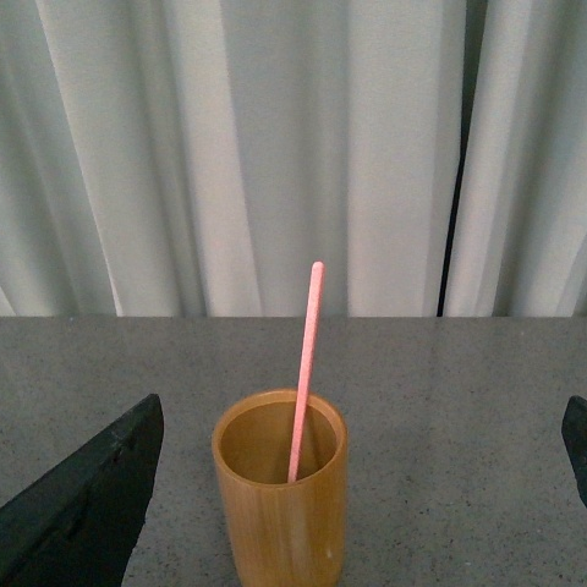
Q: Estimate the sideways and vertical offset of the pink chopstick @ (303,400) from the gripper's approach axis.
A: You'd move 0.015 meters left and 0.145 meters down.
